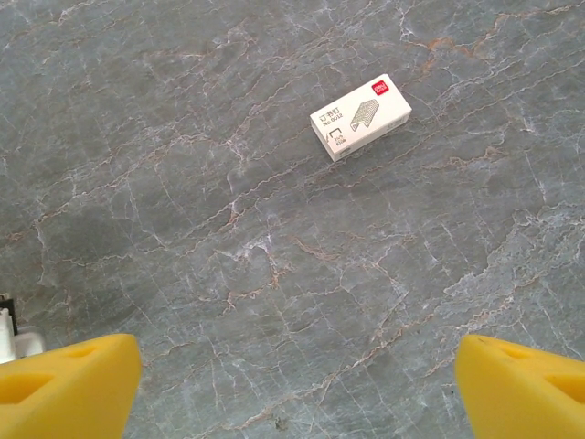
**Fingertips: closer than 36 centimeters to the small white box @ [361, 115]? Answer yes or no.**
Yes

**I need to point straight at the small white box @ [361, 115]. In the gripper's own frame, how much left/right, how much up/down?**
4.0 centimeters to the right, 3.2 centimeters up

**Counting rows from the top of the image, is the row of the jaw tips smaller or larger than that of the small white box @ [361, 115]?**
Larger

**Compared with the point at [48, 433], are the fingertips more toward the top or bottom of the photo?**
Top

